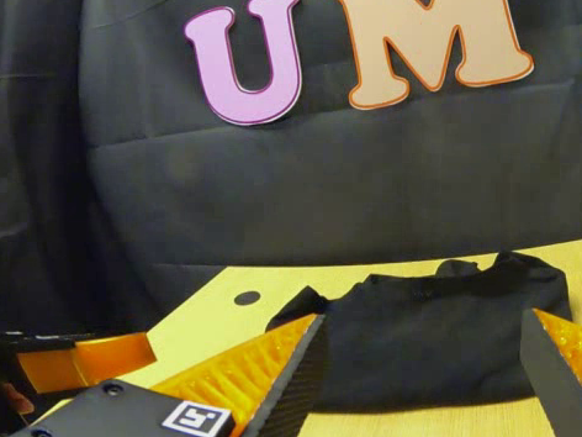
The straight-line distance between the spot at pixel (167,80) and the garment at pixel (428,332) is 80 cm.
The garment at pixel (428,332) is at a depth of 46 cm.
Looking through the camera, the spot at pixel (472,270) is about 56 cm away.
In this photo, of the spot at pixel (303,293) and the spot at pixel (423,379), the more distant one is the spot at pixel (303,293).
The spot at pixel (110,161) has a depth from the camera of 102 cm.
